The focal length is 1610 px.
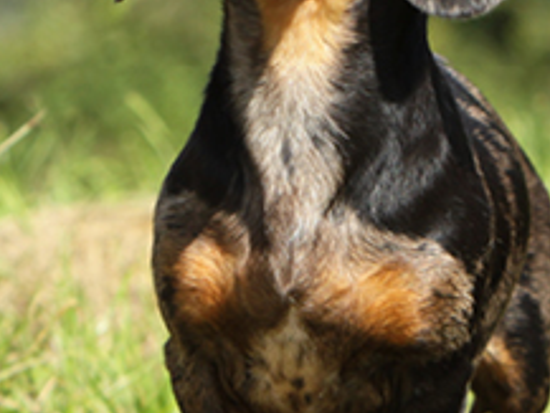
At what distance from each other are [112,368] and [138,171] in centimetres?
300

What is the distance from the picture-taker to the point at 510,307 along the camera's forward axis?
131 inches

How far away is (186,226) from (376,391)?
0.44 metres

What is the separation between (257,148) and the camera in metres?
2.79

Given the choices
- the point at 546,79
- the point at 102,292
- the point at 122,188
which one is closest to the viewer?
the point at 102,292

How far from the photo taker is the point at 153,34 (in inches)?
778

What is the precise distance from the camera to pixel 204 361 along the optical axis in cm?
285

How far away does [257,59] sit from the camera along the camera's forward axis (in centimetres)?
286

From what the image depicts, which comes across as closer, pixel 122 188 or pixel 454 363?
pixel 454 363

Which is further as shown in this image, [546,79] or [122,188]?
[546,79]

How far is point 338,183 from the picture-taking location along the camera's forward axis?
2.74 meters

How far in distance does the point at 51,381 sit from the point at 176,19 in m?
16.3

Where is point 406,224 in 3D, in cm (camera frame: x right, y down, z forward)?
(22, 3, 271)

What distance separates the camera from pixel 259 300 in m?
2.71

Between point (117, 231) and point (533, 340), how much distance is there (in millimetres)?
2676

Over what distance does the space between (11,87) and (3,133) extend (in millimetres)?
13495

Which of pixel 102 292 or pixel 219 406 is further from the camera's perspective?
pixel 102 292

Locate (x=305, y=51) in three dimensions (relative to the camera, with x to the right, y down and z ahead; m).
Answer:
(0.05, -0.27, 2.82)

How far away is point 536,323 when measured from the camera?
337 centimetres

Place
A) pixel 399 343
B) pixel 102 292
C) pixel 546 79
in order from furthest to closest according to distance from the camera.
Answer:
1. pixel 546 79
2. pixel 102 292
3. pixel 399 343

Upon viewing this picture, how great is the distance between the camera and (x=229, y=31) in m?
2.91

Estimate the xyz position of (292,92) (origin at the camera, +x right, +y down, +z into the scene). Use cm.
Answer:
(3, -20, 281)

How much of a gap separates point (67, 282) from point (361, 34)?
2.36 m
